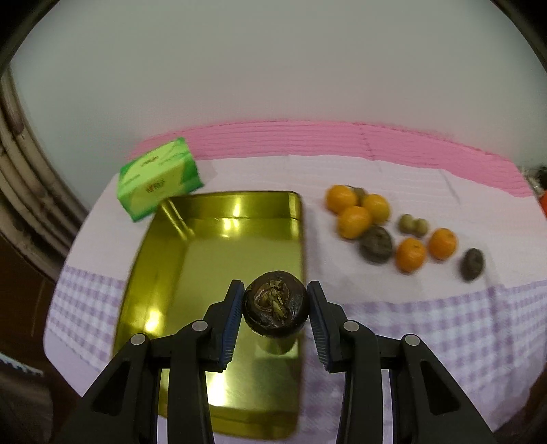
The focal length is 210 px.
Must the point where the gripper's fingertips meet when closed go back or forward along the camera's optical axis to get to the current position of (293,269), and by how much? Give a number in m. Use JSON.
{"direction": "forward", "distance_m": 0.085}

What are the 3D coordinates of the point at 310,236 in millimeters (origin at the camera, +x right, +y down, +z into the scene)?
(44, 6, 250)

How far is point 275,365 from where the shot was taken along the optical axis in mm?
166

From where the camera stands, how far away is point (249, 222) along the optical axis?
0.819 ft

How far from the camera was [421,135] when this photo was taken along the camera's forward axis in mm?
417

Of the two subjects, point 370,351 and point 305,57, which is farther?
point 305,57

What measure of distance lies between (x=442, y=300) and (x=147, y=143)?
2.053 feet

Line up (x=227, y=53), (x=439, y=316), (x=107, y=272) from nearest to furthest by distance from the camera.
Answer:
(x=439, y=316) → (x=107, y=272) → (x=227, y=53)

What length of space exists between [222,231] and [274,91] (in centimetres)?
34.3

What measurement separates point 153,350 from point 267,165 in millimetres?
307

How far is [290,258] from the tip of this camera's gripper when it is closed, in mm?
94

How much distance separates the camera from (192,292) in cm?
20.3

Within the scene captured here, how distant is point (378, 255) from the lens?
211mm

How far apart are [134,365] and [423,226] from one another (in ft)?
1.00

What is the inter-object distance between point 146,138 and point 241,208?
0.45 meters

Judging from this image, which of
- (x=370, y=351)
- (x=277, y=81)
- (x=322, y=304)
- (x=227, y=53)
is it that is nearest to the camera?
(x=370, y=351)

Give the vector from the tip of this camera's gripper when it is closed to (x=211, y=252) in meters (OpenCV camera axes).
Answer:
(-0.069, -0.010, 0.098)

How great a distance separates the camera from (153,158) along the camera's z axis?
26.2 centimetres

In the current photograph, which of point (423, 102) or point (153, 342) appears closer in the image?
point (153, 342)

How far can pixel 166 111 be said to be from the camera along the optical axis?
415 mm

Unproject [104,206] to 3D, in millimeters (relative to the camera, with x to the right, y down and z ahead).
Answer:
(-283, -40, 265)

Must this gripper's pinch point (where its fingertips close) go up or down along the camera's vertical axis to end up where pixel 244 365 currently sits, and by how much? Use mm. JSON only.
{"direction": "down", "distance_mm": 90}

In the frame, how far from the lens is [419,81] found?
29.9cm

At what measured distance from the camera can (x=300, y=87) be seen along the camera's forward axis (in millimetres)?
376

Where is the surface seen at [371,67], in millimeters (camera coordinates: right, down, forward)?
(206, -345, 308)

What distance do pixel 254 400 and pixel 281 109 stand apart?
20.30 inches

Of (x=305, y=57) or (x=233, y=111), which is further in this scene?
(x=233, y=111)
